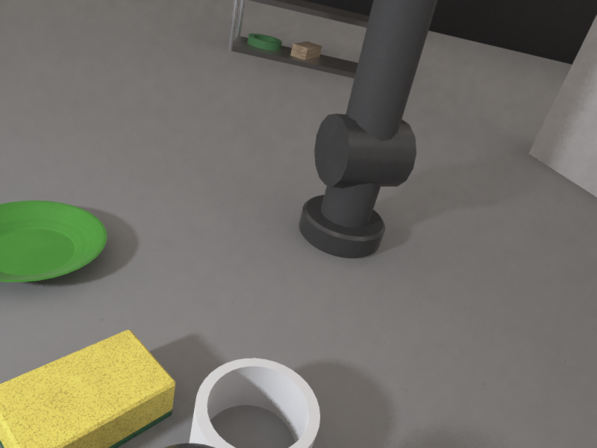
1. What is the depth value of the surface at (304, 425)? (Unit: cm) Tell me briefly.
36.8 centimeters.
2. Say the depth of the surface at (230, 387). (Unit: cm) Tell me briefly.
The depth is 39.1 centimeters.
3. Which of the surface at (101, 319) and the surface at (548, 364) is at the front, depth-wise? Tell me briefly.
It looks like the surface at (101, 319) is nearer.
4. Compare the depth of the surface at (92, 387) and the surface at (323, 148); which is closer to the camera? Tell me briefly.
The surface at (92, 387), by the look of it.
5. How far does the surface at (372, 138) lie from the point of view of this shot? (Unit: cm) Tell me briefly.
Roughly 57.5 centimeters from the viewpoint.
